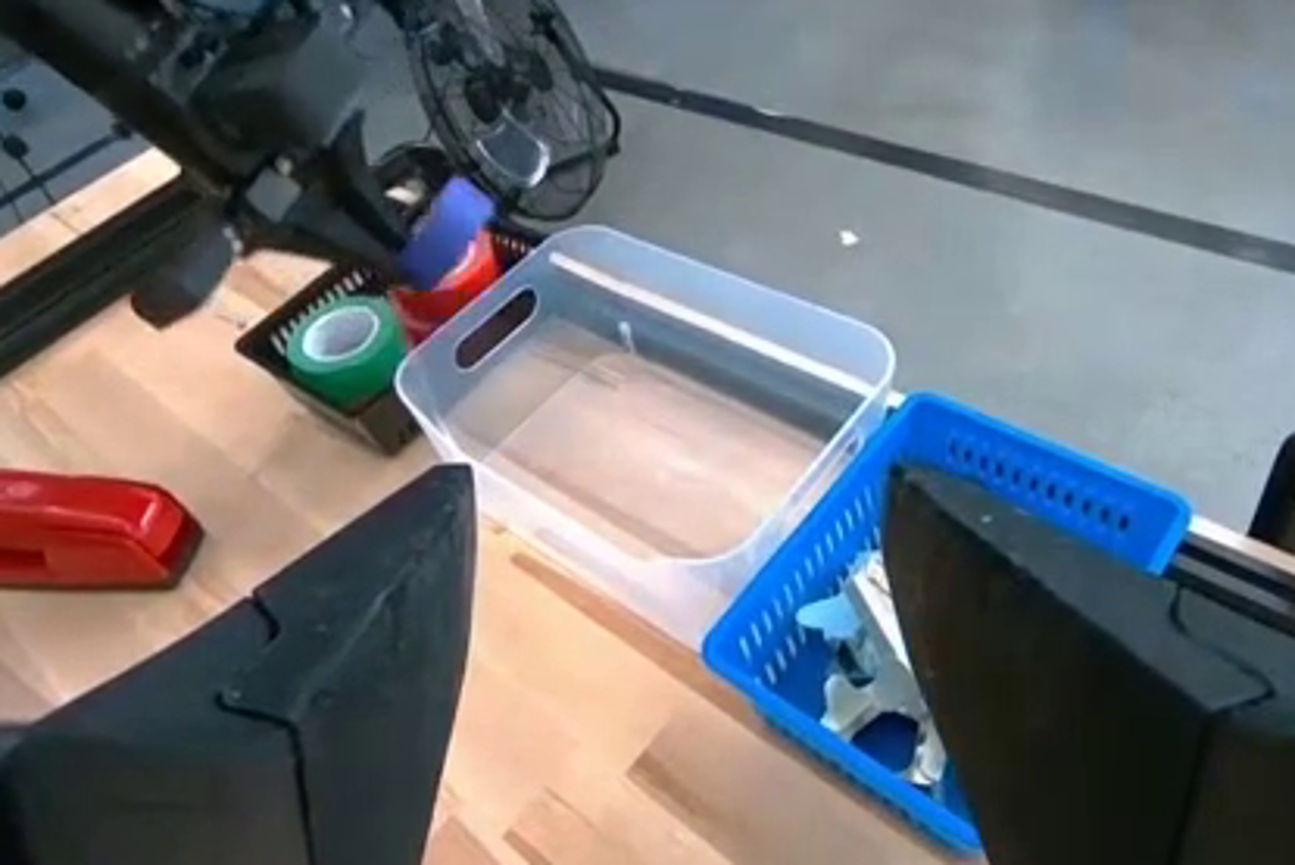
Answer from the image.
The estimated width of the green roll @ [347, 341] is 60 mm.
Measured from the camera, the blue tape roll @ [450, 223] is 523 mm away.
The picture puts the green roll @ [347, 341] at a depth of 547 mm.
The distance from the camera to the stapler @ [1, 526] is 499 mm.
